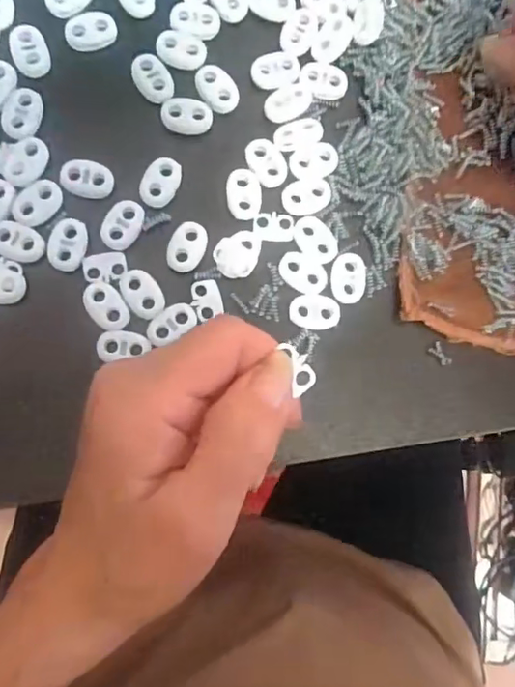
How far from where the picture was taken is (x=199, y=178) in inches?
9.70

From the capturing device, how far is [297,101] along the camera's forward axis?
0.251 metres

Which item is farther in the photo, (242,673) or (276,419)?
(242,673)

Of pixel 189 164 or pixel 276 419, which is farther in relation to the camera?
pixel 189 164

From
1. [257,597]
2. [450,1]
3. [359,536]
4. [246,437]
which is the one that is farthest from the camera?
[359,536]

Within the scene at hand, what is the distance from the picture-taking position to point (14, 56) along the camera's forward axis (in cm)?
24.1

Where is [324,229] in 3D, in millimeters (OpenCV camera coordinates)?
(30, -51, 249)

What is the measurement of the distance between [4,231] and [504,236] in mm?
222

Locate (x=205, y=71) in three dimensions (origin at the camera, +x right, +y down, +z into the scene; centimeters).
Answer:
(-2.3, -12.3, 25.0)

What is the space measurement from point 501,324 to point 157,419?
17.0cm

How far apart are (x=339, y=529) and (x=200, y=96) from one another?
15.43 inches

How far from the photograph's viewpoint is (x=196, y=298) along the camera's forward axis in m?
0.241

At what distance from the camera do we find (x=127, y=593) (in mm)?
170

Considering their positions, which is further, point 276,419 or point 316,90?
point 316,90

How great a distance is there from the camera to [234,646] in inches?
11.86

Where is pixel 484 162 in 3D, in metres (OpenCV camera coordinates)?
(0.106, -0.084, 0.258)

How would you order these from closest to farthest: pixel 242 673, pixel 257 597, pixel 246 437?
pixel 246 437
pixel 242 673
pixel 257 597

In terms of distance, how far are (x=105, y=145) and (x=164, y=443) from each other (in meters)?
0.147

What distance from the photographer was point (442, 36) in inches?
10.25

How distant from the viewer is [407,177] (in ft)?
0.836

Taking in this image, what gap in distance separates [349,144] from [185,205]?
8.1 cm

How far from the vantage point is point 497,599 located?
676mm

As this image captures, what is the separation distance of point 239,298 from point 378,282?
0.064 metres
